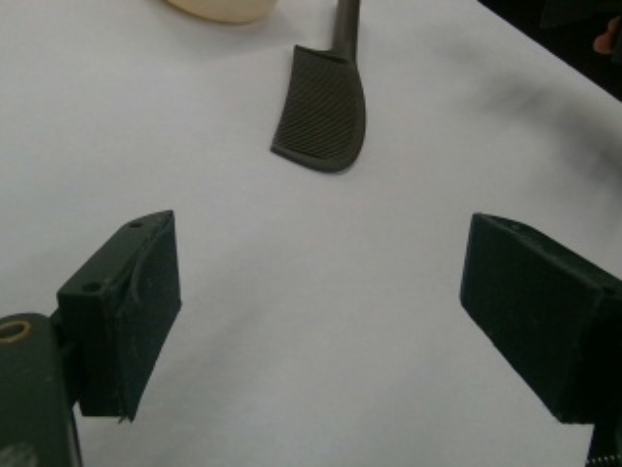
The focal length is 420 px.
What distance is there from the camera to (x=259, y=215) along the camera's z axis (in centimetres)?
19.6

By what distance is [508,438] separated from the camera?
183 mm

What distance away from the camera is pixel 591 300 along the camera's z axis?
0.075 meters

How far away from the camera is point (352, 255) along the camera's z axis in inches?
8.11

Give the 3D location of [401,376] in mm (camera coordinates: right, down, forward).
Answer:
(37, 59, 178)

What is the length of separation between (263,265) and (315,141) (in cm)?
9.0

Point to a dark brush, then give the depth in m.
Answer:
(321, 115), 0.252 m

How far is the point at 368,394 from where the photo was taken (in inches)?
6.56

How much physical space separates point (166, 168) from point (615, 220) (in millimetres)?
332

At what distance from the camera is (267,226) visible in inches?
7.62

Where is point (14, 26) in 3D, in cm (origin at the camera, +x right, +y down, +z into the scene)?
(-15.0, -10.5, 20.1)

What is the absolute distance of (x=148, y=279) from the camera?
79mm

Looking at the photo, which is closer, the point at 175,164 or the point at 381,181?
the point at 175,164

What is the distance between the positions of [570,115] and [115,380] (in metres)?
0.476

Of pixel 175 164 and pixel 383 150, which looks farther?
pixel 383 150

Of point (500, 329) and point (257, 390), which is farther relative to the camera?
point (257, 390)

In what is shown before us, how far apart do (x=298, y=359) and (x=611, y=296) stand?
0.111 metres

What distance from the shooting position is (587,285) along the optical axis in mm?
76
